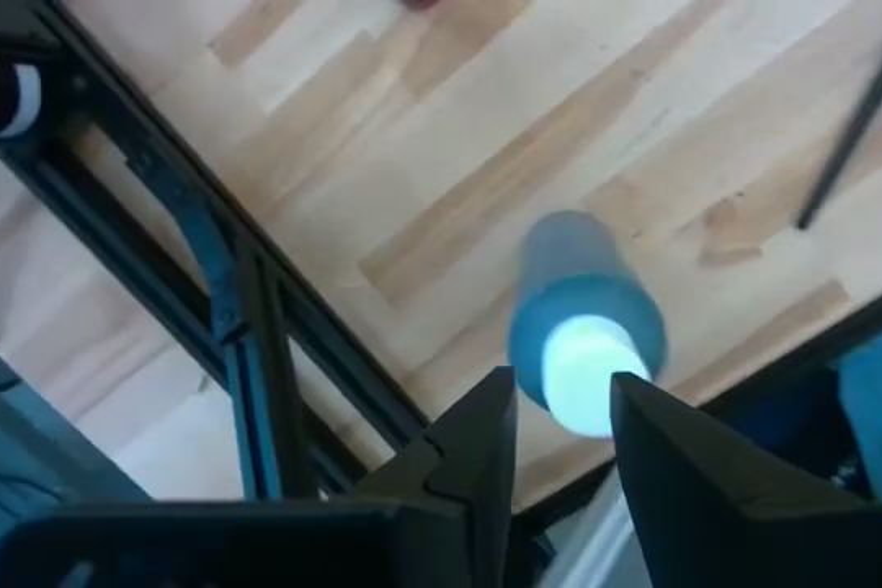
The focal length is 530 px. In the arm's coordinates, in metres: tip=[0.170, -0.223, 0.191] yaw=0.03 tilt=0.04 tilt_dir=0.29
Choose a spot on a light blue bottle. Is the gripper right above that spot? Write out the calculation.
Light blue bottle: pixel (564, 268)
Spot straight below the gripper: (544, 308)
Offset right in the image ≈ 0.007 m
Offset up in the image ≈ 0.007 m
Image right, in the arm's axes = (cos(yaw), sin(yaw)) = (cos(0.03), sin(0.03)) = (1.000, 0.030)
Image up, in the arm's axes = (-sin(yaw), cos(yaw)) = (-0.030, 1.000)
Move = offset right × image right + offset up × image up = 0.007 × (1.000, 0.030) + 0.007 × (-0.030, 1.000) = (0.007, 0.007) m
Target = tip + move = (0.170, -0.223) + (0.007, 0.007) = (0.177, -0.216) m
Distance to move = √(0.007² + 0.007²) = 0.010 m
Lined up (within 0.02 m)? 0.010 < 0.02, so yes
